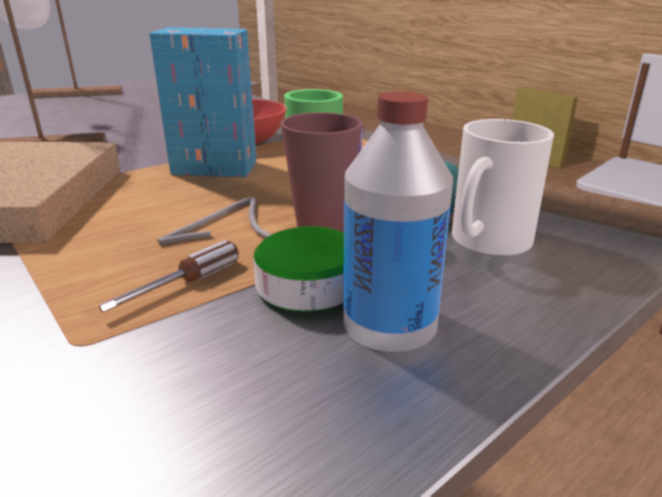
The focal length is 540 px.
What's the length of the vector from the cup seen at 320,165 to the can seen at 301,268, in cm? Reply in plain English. The cup seen at 320,165 and the can seen at 301,268 are 12.3 centimeters apart.
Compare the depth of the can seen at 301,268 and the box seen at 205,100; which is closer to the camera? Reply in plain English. Of the two, the can seen at 301,268 and the box seen at 205,100, the one nearest the camera is the can.
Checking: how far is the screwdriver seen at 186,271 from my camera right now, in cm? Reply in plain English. The estimated depth of the screwdriver seen at 186,271 from the camera is 43.7 centimeters.
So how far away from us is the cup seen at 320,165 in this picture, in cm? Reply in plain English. As far as I can tell, the cup seen at 320,165 is 48.1 centimeters from the camera.
